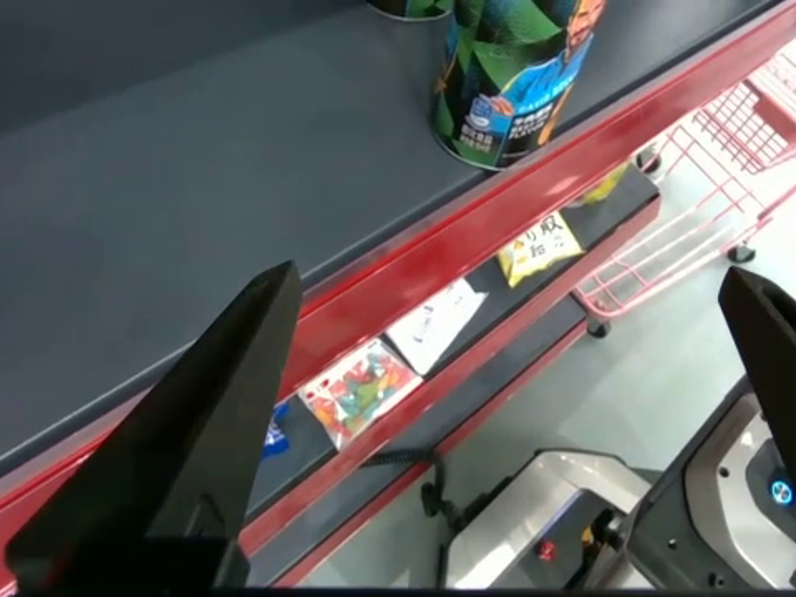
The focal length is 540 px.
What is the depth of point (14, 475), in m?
0.187
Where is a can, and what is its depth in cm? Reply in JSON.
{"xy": [519, 40], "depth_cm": 22.7}
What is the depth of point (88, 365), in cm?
20.7
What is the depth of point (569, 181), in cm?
32.8
